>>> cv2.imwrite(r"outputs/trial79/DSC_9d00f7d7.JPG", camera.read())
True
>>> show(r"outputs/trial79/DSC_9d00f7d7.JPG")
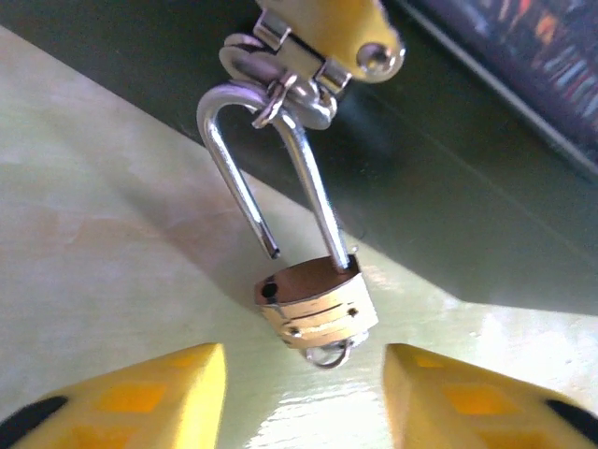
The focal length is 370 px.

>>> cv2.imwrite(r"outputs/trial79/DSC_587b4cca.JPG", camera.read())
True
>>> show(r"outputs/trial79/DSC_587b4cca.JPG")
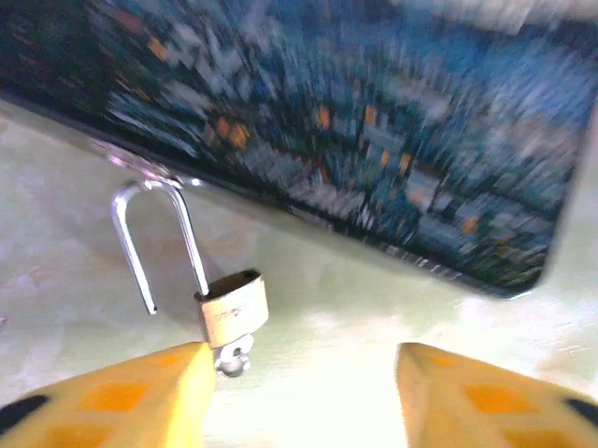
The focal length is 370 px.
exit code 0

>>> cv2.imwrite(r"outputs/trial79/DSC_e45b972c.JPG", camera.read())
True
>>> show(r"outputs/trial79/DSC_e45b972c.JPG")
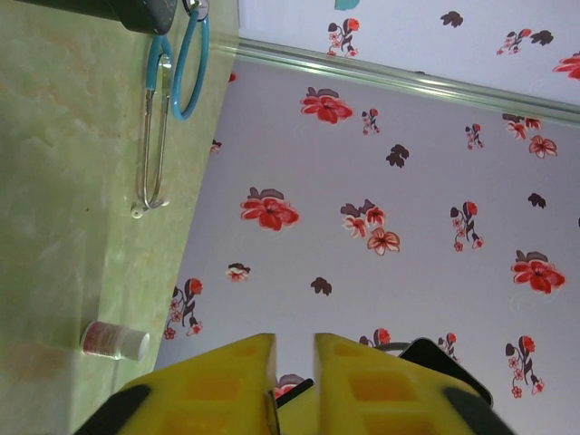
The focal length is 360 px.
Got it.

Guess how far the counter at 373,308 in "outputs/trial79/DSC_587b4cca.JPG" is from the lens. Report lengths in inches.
Around 7.3 inches
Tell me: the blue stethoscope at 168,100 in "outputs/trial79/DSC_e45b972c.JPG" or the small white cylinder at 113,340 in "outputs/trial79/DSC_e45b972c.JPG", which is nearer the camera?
The small white cylinder
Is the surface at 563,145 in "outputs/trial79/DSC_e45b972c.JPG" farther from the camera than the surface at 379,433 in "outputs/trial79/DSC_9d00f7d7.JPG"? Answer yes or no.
Yes
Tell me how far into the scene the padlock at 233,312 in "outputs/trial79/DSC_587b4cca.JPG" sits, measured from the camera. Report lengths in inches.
Around 6.1 inches
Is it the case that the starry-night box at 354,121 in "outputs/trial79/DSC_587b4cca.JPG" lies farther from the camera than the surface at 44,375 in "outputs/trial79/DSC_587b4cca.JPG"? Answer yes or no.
No
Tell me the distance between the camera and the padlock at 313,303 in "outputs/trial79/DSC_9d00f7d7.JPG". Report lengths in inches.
Around 3.4 inches
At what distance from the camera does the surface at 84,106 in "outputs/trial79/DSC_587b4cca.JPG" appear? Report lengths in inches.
Around 3.7 inches
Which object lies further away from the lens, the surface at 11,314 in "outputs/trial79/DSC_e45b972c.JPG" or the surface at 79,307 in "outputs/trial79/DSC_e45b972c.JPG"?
The surface at 79,307 in "outputs/trial79/DSC_e45b972c.JPG"
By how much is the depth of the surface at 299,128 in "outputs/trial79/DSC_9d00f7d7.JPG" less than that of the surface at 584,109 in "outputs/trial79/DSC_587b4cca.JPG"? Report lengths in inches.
1.6 inches
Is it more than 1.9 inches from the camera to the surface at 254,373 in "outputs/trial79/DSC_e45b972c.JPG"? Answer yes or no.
Yes
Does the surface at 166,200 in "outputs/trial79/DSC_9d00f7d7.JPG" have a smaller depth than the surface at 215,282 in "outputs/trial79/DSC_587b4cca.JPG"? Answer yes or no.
Yes
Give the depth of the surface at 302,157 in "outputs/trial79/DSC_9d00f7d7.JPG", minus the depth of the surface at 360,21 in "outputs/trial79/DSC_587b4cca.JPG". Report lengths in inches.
-1.2 inches
